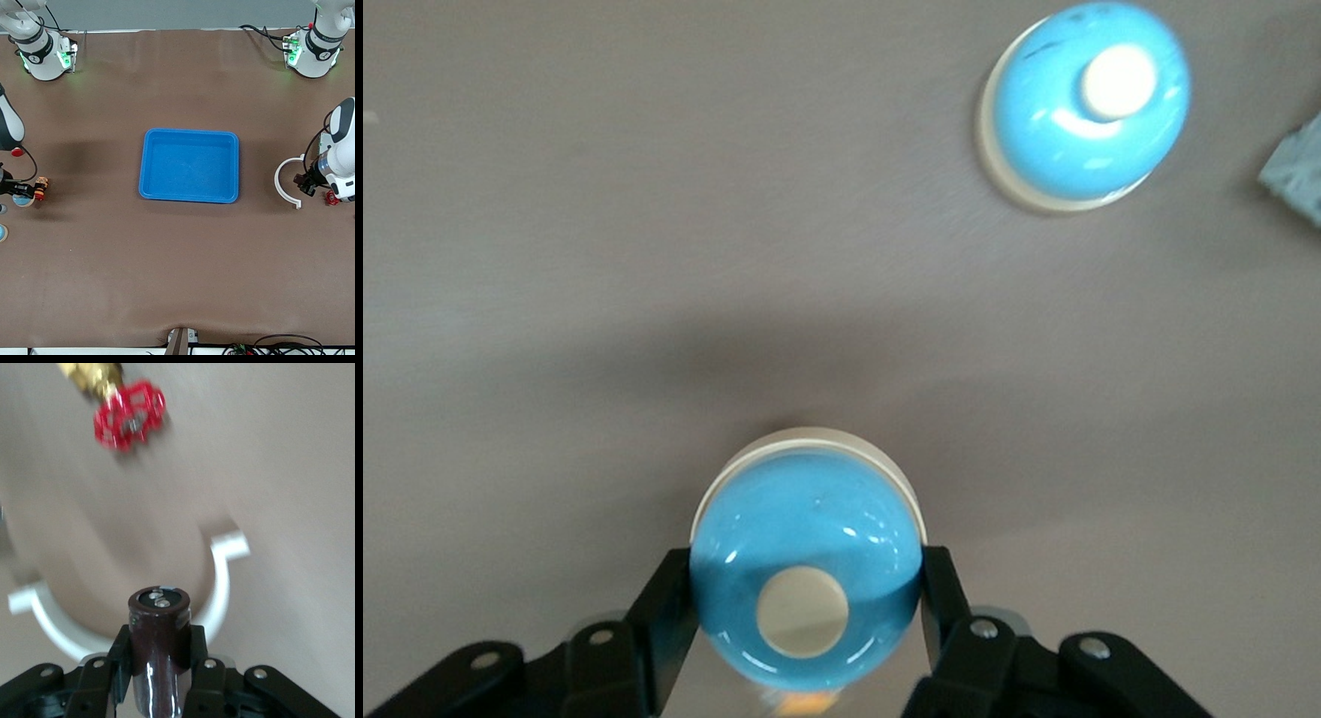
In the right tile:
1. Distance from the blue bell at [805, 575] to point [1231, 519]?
Looks like 18.7 cm.
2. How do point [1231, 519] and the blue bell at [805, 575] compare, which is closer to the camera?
It's the blue bell at [805, 575].
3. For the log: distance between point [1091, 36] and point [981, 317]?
Straight line: 9.5 cm.
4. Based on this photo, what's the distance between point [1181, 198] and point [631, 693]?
About 22.3 cm, straight-line.
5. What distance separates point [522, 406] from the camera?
Roughly 22.8 cm from the viewpoint.
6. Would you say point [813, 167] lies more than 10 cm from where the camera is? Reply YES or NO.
YES
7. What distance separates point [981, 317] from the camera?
Somewhere near 21.5 cm.
